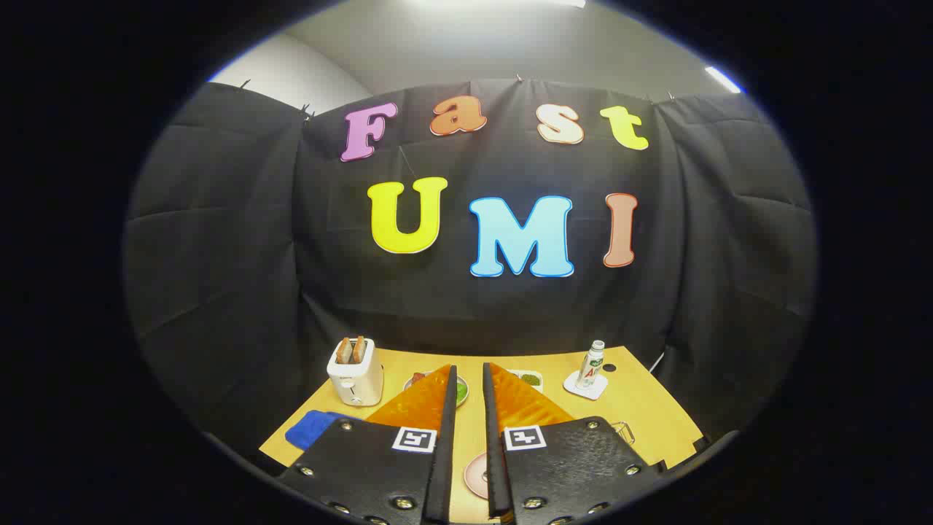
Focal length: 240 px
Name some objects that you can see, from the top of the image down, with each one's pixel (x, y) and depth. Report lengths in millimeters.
1. colorful letter cutout: [460, 113]; 659 mm
2. colorful letter cutout: [365, 123]; 665 mm
3. colorful letter cutout: [622, 123]; 631 mm
4. colorful letter cutout: [557, 125]; 656 mm
5. colorful letter cutout: [383, 196]; 723 mm
6. colorful letter cutout: [544, 228]; 726 mm
7. colorful letter cutout: [619, 254]; 737 mm
8. toast slice: [345, 350]; 510 mm
9. white bottle: [591, 364]; 567 mm
10. white toaster: [361, 384]; 450 mm
11. white square coaster: [596, 389]; 578 mm

